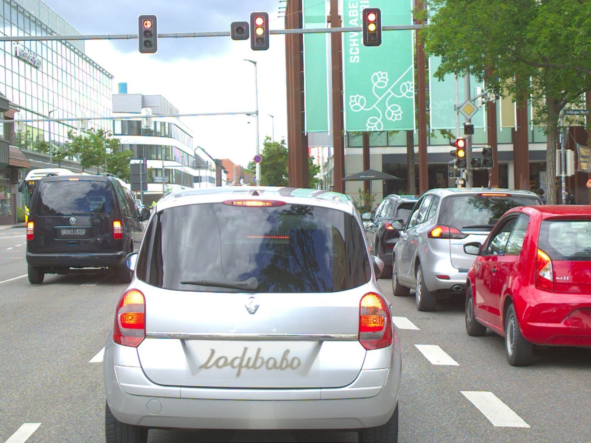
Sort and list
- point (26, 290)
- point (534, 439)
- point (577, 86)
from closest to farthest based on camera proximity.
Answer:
point (534, 439), point (26, 290), point (577, 86)

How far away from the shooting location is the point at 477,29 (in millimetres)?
25801

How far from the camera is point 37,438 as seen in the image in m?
7.90

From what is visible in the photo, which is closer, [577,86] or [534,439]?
[534,439]

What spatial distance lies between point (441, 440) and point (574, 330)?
3507 millimetres

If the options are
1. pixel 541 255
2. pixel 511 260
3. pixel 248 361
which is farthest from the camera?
pixel 511 260

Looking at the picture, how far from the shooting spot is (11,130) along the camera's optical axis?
74656mm

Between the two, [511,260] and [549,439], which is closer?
[549,439]

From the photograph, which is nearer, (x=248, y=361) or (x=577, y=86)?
(x=248, y=361)

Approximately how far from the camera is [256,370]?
672 centimetres

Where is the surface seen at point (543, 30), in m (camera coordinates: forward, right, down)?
(22.74, 4.45, -3.40)

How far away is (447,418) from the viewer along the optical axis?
28.9 ft

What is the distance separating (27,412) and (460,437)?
9.79 ft

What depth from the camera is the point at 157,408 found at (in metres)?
6.67

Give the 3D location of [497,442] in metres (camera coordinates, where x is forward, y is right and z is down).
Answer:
(7.91, 1.26, 1.37)

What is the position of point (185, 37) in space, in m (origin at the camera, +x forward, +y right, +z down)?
(34.77, -3.03, -5.03)

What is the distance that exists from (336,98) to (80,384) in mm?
55428

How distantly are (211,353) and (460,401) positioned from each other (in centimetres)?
329

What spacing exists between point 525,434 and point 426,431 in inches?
25.3

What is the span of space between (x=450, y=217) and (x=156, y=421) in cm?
1021

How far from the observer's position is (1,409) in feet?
29.4

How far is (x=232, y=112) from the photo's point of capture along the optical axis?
214 feet

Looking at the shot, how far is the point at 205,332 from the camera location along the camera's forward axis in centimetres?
667
